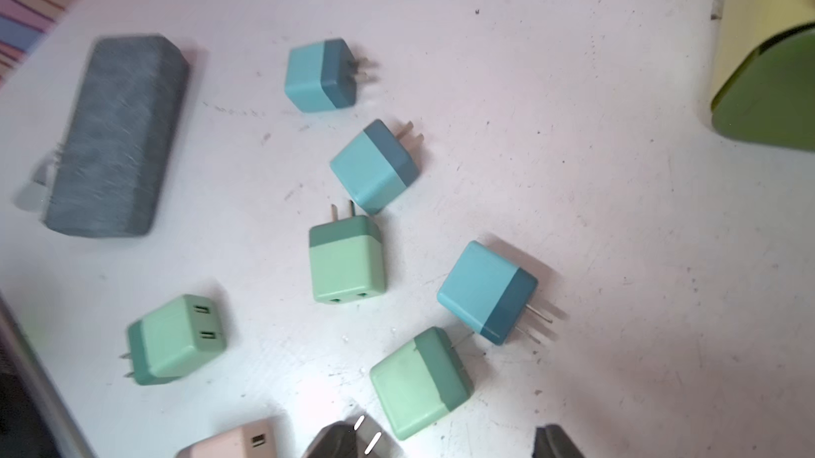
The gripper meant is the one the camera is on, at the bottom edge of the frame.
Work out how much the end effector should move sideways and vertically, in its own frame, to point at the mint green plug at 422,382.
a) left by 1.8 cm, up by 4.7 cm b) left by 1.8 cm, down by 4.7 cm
b)
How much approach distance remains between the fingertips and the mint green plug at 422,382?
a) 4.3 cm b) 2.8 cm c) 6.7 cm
c)
